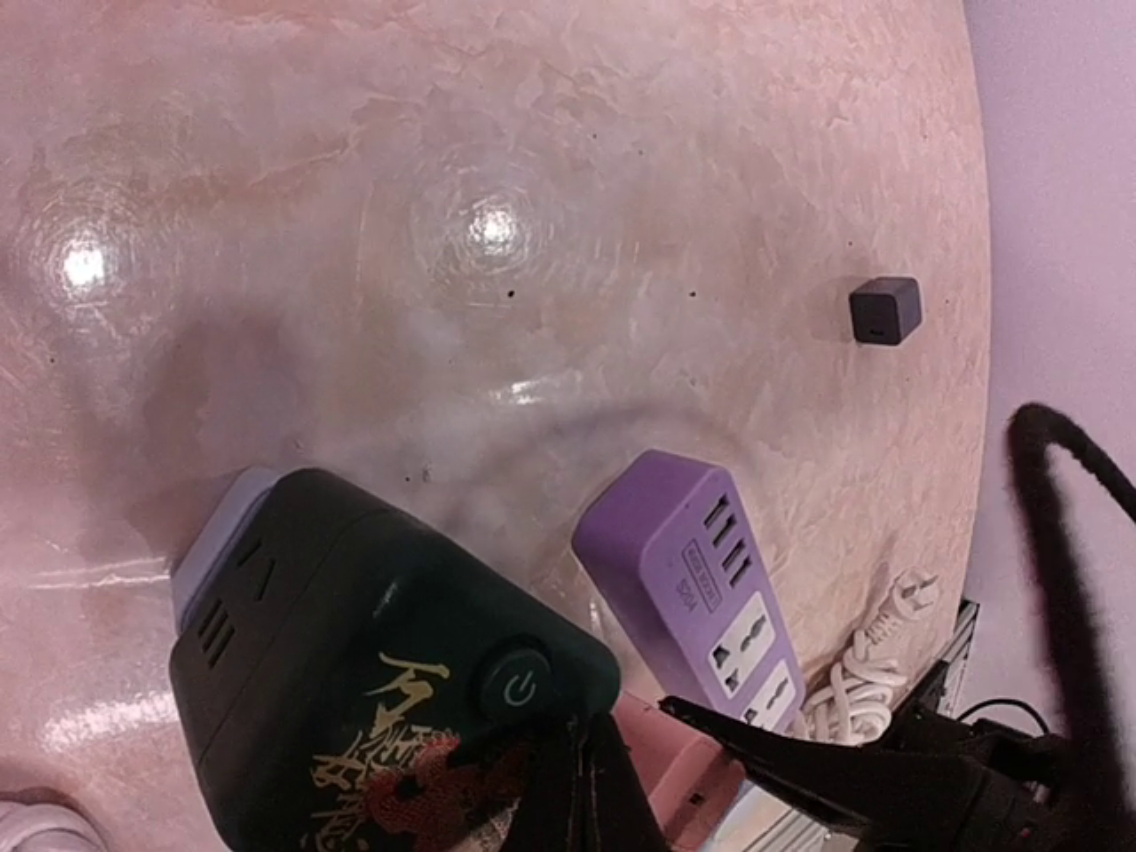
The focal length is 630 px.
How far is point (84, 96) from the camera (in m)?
0.090
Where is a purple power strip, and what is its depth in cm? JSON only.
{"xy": [684, 551], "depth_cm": 17.7}
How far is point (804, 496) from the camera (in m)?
0.269
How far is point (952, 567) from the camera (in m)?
0.450
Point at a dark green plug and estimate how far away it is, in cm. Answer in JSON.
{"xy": [373, 657], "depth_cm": 7.1}
